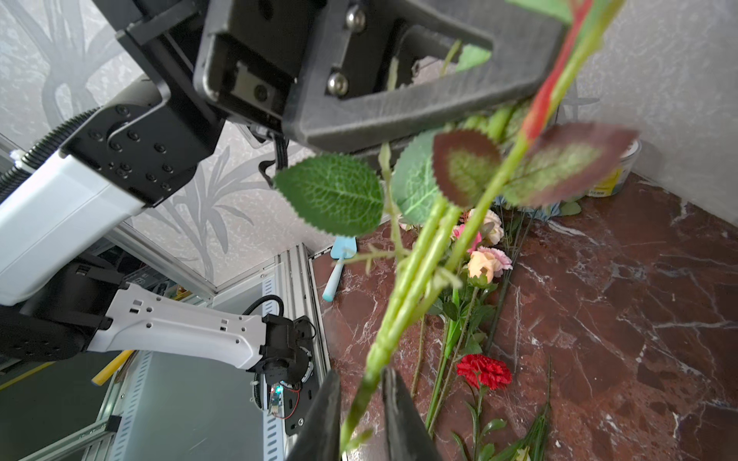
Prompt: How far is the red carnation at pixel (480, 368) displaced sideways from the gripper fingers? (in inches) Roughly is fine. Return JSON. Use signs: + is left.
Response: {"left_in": -7}

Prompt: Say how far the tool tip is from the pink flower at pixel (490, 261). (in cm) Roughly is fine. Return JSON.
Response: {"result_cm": 40}

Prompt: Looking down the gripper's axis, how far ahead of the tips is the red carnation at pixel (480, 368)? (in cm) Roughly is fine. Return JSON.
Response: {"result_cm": 19}

